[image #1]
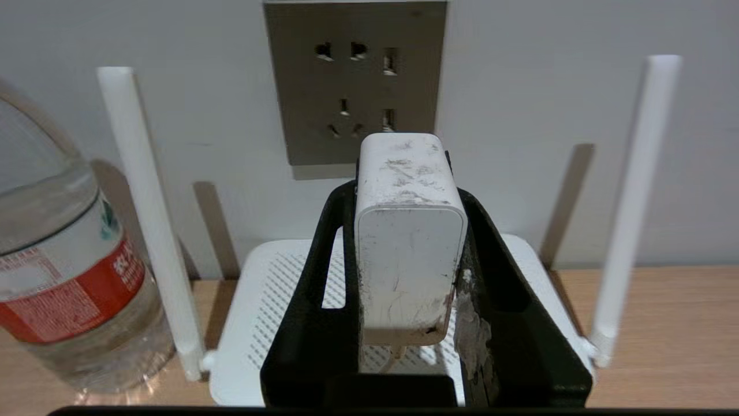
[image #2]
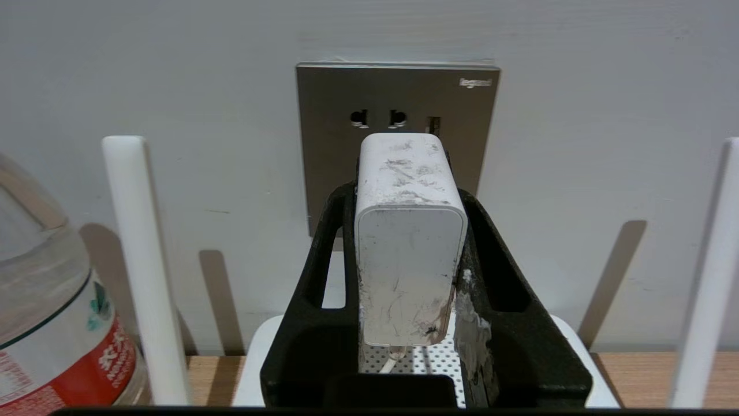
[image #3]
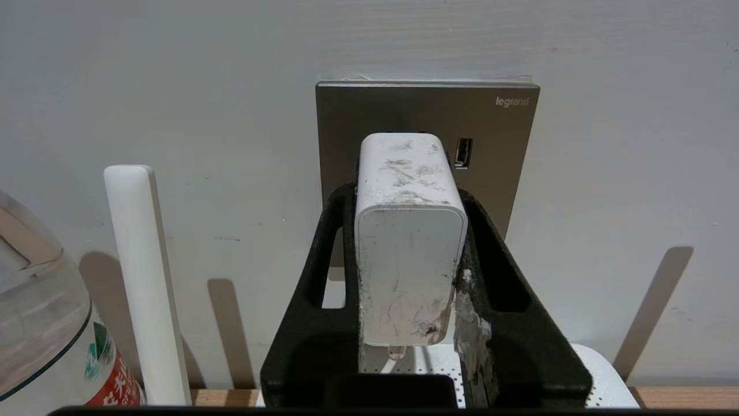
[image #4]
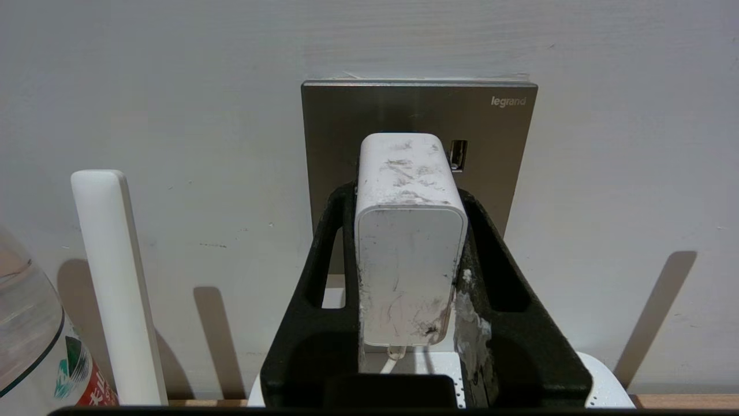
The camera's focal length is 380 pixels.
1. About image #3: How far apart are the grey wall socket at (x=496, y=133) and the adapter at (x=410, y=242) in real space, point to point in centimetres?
8.2 centimetres
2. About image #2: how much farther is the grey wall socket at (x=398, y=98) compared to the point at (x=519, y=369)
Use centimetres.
9.8 centimetres
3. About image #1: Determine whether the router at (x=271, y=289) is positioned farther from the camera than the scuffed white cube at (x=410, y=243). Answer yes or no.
yes
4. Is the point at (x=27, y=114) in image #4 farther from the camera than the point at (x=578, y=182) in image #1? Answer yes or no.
no
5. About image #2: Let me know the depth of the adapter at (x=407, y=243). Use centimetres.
9.9 centimetres
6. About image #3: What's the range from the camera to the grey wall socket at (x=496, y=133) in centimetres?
15.6 centimetres
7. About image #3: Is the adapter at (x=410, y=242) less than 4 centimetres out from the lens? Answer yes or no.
no
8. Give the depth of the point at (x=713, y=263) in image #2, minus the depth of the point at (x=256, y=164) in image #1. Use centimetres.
-8.0 centimetres
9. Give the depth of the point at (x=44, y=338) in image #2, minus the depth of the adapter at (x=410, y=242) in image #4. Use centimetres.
3.4 centimetres
